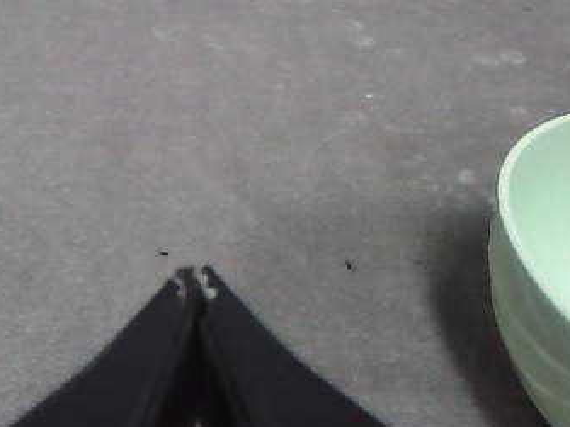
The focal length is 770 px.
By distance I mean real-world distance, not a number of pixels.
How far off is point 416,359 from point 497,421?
0.031 m

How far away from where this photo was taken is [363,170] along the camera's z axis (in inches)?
14.44

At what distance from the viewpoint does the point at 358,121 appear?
400 mm

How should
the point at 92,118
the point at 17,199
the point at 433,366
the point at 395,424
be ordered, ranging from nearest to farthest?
the point at 395,424
the point at 433,366
the point at 17,199
the point at 92,118

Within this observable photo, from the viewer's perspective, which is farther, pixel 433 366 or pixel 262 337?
pixel 433 366

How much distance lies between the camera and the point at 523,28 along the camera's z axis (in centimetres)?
51.1

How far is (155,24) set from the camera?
1.529ft

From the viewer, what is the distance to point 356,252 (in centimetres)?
32.2

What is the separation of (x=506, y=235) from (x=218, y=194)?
0.147m

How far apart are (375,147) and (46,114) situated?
164mm

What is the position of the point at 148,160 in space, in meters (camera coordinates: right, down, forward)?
(-0.063, -0.024, 0.355)

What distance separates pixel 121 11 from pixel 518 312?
33.6 centimetres

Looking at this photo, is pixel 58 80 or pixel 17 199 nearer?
pixel 17 199

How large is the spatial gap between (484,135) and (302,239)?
13.2cm

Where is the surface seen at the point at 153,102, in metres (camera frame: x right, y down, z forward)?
(-0.068, -0.057, 0.394)

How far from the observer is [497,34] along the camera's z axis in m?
0.498

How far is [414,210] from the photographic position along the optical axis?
349 mm

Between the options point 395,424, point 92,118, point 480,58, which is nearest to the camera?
point 395,424

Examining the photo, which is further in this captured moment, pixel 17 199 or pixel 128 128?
pixel 128 128

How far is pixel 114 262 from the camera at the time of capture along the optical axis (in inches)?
11.82

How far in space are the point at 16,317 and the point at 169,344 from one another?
0.623ft

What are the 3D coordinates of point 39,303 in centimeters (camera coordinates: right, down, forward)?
(-8.9, 3.3, 27.9)

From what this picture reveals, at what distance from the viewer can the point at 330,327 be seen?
28.9 centimetres
